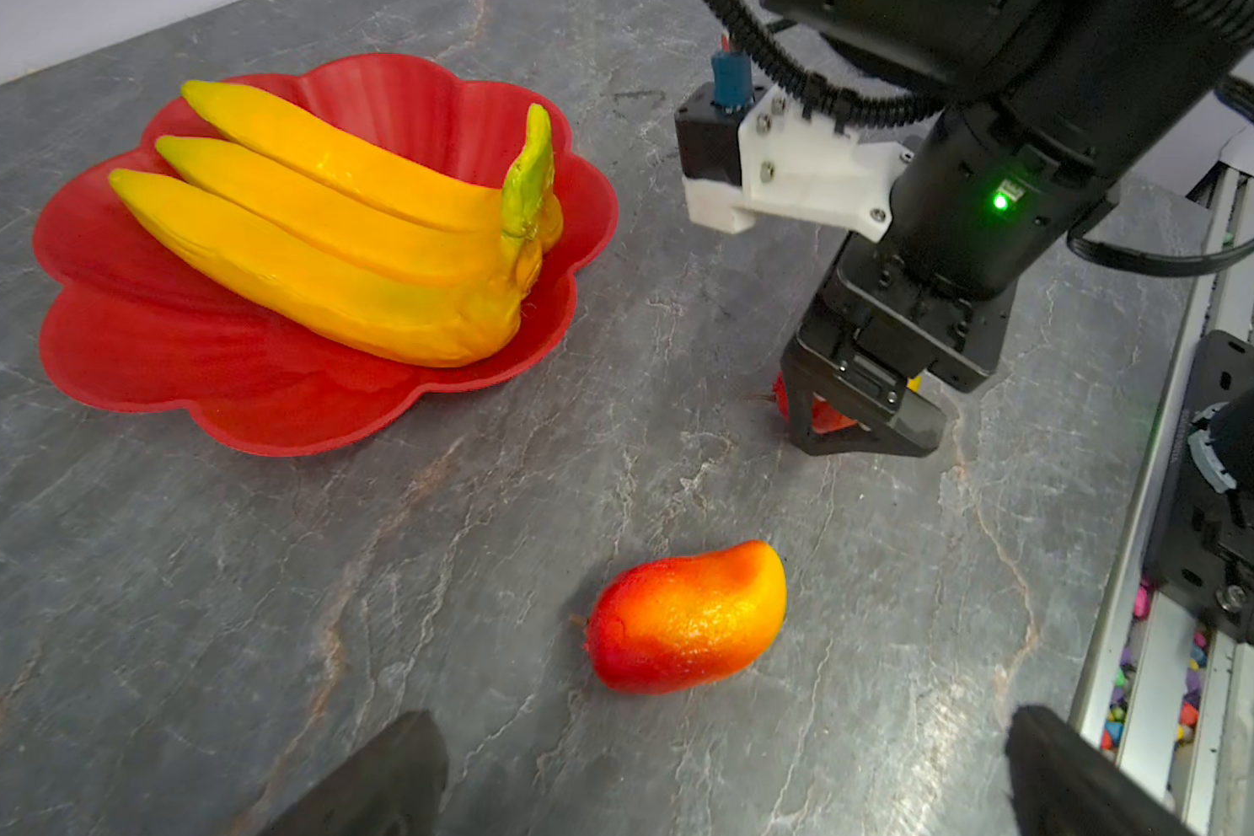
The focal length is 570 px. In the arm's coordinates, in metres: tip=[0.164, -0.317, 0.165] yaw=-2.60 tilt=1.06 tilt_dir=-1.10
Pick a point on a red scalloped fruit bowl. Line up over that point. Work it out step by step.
Red scalloped fruit bowl: pixel (154, 340)
Going straight down, the gripper lands at: (656, 797)
Offset right in the image: about -0.235 m
Offset up in the image: about 0.165 m
Image right, in the arm's axes = (cos(yaw), sin(yaw)) = (cos(-2.60), sin(-2.60)) = (-0.857, -0.516)
Image up, in the arm's axes = (-sin(yaw), cos(yaw)) = (0.516, -0.857)
Move = offset right * image right + offset up * image up = -0.235 * (-0.857, -0.516) + 0.165 * (0.516, -0.857) = (0.287, -0.020) m
Goal = tip + move = (0.164, -0.317) + (0.287, -0.020) = (0.451, -0.337) m
Length of the move = sqrt(0.287^2 + (-0.020)^2) = 0.288 m
Already lined up (within 0.02 m)? 0.288 >= 0.02, so no
